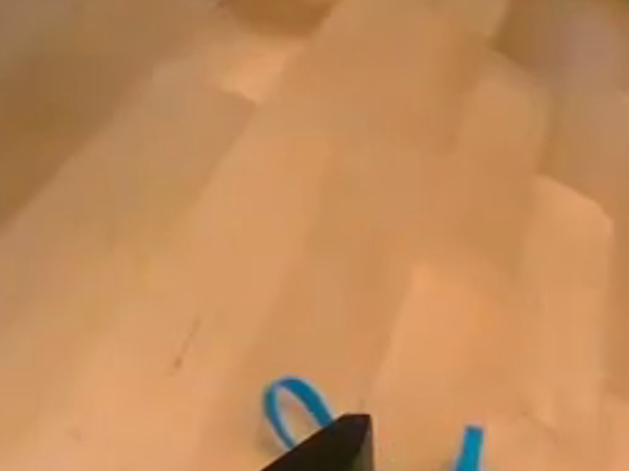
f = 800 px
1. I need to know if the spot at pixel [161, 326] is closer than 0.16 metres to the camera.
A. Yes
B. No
B
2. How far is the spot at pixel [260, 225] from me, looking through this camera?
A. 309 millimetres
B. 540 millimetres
A
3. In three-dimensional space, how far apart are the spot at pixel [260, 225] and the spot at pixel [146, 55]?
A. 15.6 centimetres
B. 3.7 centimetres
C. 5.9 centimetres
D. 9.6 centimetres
D
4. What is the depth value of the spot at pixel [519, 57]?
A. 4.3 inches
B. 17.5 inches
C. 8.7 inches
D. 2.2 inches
B
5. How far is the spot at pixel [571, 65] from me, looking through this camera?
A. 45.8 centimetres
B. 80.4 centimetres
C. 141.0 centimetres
A
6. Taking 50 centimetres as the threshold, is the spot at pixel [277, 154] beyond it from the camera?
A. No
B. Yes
A
